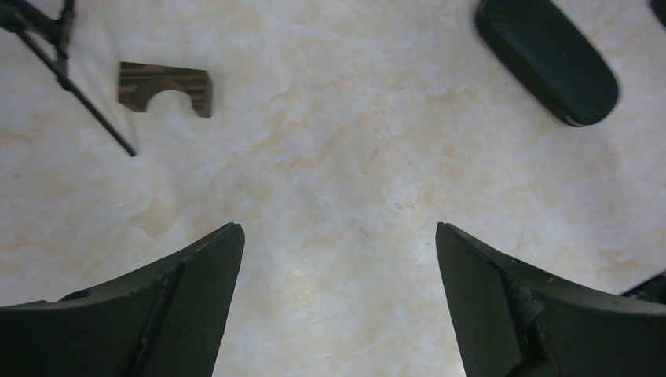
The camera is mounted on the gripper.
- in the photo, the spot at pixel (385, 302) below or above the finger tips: below
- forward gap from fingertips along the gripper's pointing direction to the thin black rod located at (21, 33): 120 mm
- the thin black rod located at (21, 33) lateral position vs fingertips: left: 191 mm
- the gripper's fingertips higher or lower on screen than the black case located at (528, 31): lower
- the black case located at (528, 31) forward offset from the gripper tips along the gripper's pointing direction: 222 mm
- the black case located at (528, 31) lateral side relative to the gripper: right
